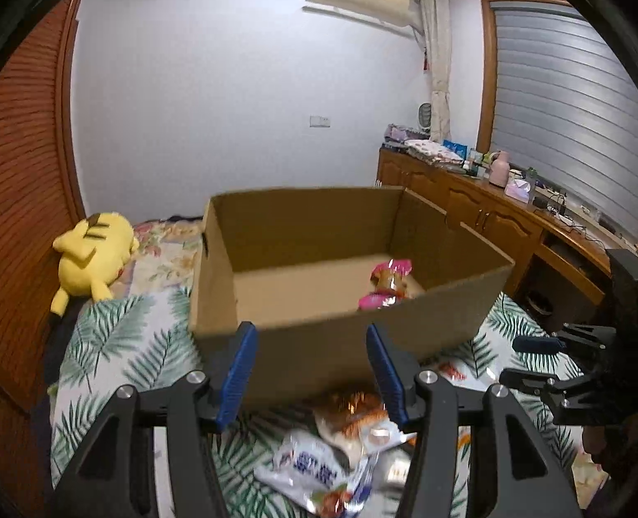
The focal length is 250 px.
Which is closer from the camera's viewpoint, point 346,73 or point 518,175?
point 518,175

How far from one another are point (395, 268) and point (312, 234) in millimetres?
133

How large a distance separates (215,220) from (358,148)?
78.57 inches

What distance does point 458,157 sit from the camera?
1.55 meters

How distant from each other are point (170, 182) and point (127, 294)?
127.5 centimetres

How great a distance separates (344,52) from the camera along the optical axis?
150.2 centimetres

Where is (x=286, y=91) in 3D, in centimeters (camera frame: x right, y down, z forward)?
(-23.0, -122.7, 155.6)

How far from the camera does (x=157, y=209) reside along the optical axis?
1635 mm

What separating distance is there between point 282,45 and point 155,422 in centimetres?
205.0

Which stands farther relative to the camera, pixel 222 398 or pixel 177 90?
pixel 177 90

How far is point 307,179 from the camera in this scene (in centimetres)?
201.5

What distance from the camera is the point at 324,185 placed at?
6.859 feet

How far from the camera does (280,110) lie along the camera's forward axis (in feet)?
5.34

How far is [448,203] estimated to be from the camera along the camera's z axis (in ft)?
4.95

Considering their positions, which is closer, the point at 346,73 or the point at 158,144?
the point at 158,144

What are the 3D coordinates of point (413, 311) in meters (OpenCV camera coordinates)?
(0.069, 0.038, 0.174)

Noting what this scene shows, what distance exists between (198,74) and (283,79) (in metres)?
0.62

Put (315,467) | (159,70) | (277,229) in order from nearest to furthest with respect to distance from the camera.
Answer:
1. (315,467)
2. (277,229)
3. (159,70)

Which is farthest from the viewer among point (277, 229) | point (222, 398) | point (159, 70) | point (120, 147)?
point (120, 147)

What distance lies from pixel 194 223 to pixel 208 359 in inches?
43.80

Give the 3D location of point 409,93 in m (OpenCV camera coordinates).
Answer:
(0.831, -1.507, 1.863)

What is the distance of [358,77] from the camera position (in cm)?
165.9

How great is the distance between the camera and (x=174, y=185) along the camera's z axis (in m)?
1.61
